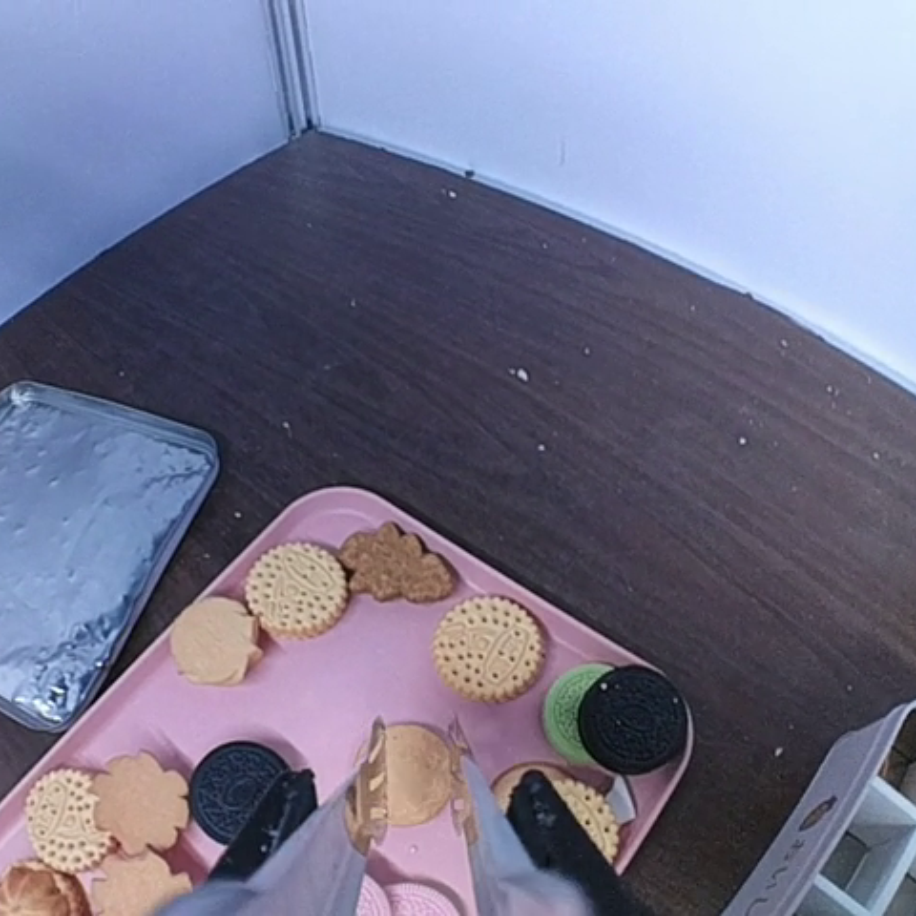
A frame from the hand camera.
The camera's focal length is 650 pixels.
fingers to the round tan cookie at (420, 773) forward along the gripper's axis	4.2in
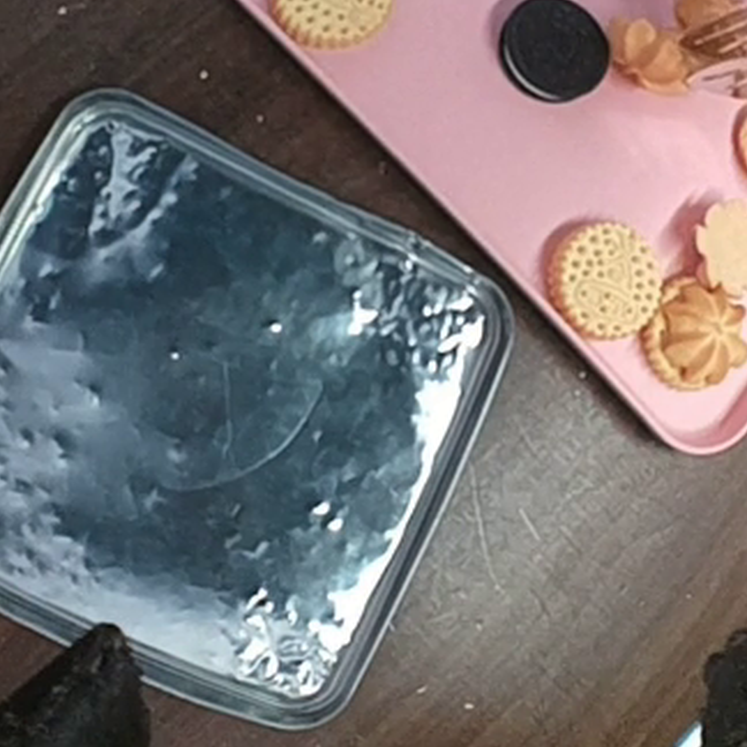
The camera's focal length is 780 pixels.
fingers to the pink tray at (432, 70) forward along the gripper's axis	9.6in
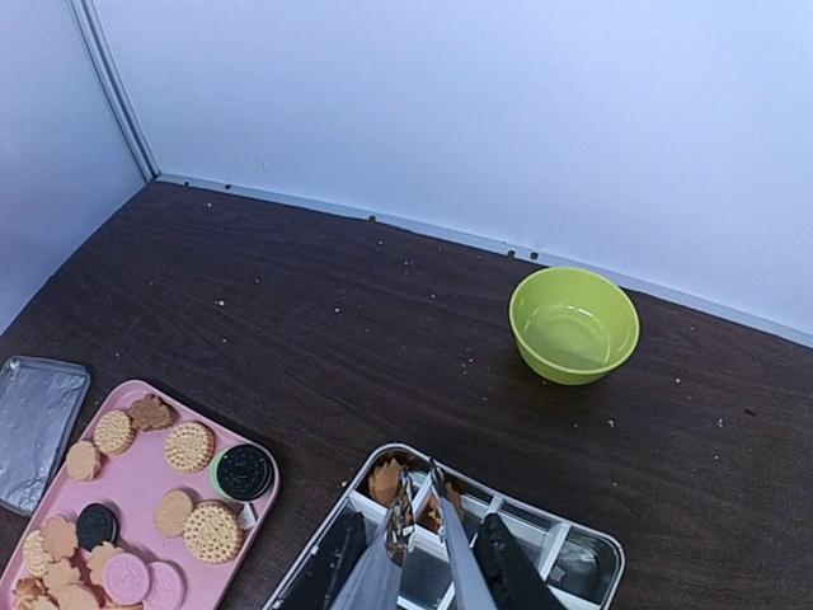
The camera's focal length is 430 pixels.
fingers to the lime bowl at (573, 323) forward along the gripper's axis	11.0in
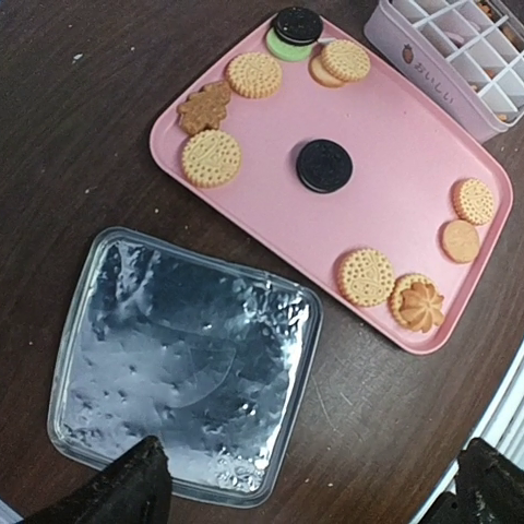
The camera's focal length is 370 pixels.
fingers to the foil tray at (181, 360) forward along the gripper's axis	5.7in
